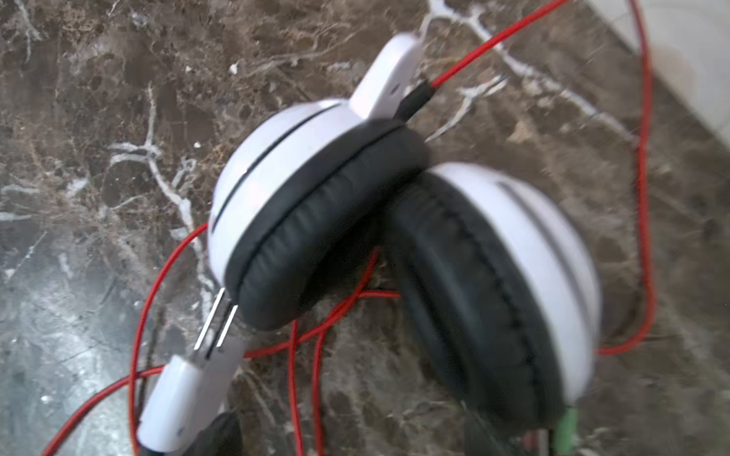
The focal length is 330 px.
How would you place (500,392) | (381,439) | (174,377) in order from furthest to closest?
(381,439)
(174,377)
(500,392)

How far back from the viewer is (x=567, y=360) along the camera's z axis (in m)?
0.09

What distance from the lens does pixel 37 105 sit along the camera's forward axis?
0.21m

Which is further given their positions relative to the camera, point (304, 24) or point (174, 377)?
point (304, 24)

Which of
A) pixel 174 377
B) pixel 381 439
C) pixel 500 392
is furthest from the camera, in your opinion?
pixel 381 439

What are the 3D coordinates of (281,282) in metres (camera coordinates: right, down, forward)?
(-0.027, 0.017, 0.105)

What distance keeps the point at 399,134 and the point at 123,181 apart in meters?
0.18

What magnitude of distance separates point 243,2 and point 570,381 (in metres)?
0.28

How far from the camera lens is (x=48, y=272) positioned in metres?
0.19

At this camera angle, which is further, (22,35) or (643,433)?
(22,35)

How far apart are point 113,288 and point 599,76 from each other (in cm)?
33.4

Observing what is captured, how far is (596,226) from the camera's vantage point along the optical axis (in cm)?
20.6

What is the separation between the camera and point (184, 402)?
12.1 centimetres

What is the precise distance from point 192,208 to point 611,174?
26.2 cm

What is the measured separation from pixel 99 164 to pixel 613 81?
0.34 meters

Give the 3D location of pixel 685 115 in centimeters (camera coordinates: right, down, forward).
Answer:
(21.0, -6.9, 22.8)

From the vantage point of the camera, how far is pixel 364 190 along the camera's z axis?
0.10 meters

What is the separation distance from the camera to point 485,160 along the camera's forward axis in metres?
0.21

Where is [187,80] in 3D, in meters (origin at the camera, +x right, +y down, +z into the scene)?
(-0.121, -0.094, 0.222)

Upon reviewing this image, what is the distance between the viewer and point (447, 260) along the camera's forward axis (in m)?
0.10

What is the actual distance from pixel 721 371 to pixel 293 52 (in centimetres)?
31.2

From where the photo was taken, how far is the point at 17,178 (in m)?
0.20
